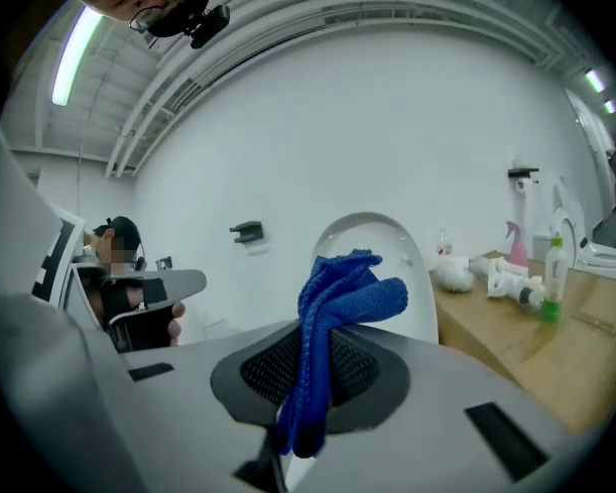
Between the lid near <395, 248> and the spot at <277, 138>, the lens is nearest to the lid near <395, 248>.
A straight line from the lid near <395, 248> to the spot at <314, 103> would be 39.9 in long.
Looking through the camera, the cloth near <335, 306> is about 3.8 in away.
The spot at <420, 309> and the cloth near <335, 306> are 18.0 in apart.
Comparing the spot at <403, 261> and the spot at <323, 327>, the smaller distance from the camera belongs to the spot at <323, 327>.
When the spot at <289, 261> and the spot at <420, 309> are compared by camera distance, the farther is the spot at <289, 261>.
